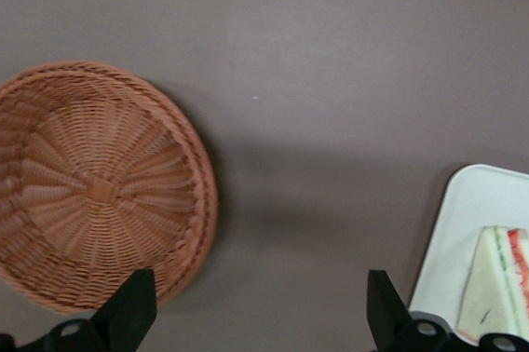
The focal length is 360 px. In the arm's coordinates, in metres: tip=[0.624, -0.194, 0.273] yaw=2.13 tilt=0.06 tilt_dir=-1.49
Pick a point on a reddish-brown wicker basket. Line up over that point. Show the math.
Reddish-brown wicker basket: pixel (103, 191)
Where the gripper would land: (291, 171)
Offset right in the picture ~ -0.227 m
Offset up in the picture ~ -0.022 m
Picture right, in the arm's axes = (cos(yaw), sin(yaw)) = (cos(2.13), sin(2.13)) = (-0.531, 0.848)
Picture up, in the arm's axes = (-sin(yaw), cos(yaw)) = (-0.848, -0.531)
Move = offset right * picture right + offset up * picture up = -0.227 * (-0.531, 0.848) + (-0.022) * (-0.848, -0.531) = (0.139, -0.181) m
Goal = tip + move = (0.624, -0.194) + (0.139, -0.181) = (0.763, -0.375) m
Distance to move = sqrt(0.139**2 + (-0.181)**2) = 0.228 m
Already lined up (within 0.02 m)? 0.228 >= 0.02, so no
